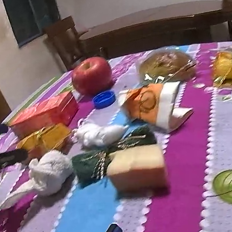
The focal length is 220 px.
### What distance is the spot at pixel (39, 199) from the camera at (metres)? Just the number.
0.23

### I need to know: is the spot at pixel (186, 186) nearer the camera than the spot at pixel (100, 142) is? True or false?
true

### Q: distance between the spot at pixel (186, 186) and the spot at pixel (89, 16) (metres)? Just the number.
2.60

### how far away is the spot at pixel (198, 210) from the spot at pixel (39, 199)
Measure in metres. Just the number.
0.18

